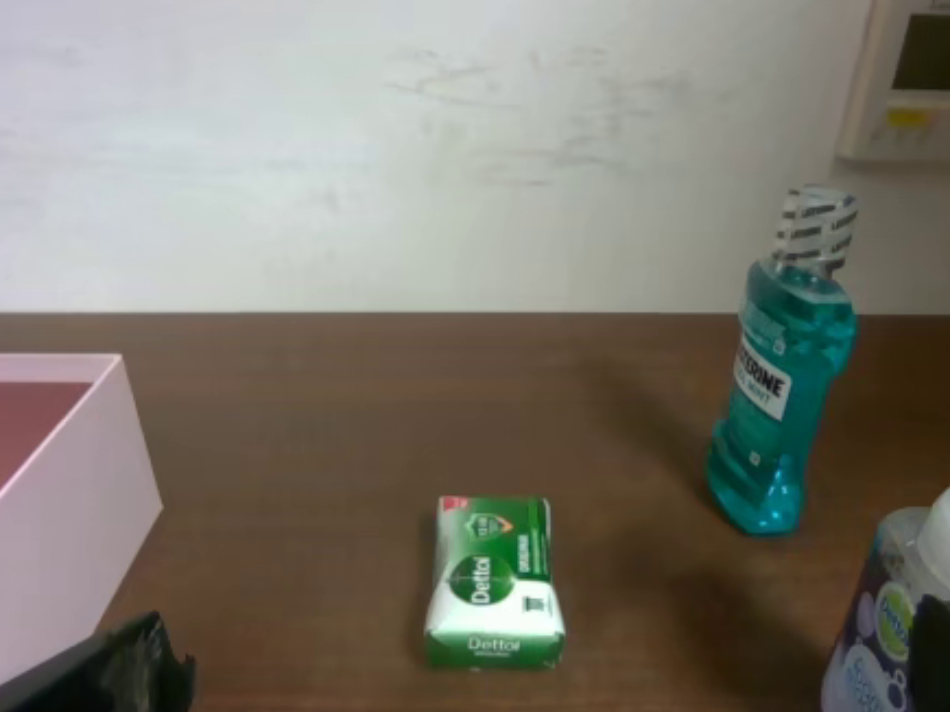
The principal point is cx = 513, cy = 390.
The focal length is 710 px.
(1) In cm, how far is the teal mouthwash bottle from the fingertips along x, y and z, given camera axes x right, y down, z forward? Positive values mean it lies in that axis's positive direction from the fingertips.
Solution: [13.1, -7.0, 23.5]
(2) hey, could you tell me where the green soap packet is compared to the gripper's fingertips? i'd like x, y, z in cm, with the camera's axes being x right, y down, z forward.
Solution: [-0.8, 5.5, 19.5]
